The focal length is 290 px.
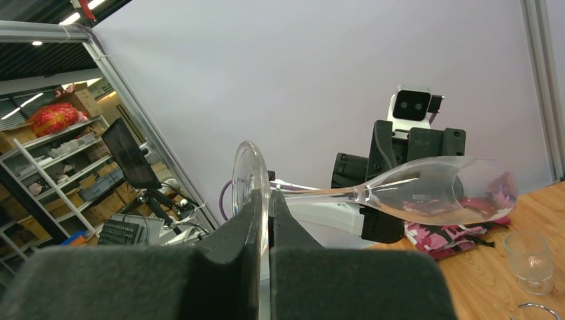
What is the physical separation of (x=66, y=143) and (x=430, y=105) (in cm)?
482.3

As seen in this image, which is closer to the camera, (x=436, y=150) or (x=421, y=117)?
(x=436, y=150)

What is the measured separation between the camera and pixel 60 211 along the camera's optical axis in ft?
12.139

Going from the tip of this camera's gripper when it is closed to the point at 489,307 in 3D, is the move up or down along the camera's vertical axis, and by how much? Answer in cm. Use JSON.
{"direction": "down", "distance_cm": 29.0}

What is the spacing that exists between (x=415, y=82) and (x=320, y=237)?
0.565 m

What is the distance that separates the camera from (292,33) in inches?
29.05

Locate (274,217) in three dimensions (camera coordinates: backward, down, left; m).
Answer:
(-0.104, 0.021, 0.002)

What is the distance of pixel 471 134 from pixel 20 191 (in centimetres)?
463.4

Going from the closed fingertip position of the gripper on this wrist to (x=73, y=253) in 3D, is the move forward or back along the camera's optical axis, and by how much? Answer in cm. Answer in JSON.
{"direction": "back", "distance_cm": 11.6}

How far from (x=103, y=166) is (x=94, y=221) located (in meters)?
0.823

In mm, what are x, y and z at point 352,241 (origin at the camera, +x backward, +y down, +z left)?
(-969, 280, -245)

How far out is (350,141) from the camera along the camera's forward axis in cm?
83.8

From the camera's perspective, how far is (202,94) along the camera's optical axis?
2.688 ft

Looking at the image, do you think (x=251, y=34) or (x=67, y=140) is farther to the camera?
(x=67, y=140)

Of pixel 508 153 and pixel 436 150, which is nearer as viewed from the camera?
pixel 436 150

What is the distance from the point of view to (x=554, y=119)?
2.458ft

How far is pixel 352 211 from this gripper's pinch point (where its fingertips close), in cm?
34.5

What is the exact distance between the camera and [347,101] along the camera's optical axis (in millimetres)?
793

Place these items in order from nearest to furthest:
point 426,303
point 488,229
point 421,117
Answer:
point 426,303 → point 421,117 → point 488,229

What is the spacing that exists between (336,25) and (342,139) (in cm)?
30.6

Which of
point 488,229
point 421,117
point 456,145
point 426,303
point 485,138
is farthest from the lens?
point 485,138

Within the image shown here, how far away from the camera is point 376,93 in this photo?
0.778 m

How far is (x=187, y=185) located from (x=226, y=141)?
7.96 inches

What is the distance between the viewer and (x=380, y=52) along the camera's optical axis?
73.8 cm

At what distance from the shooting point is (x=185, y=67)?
79.5 centimetres

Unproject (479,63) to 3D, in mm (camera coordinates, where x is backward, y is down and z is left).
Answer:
(-728, -243, -513)

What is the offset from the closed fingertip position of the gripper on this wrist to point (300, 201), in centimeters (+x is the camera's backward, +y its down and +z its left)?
(-34.2, 5.3, -4.2)
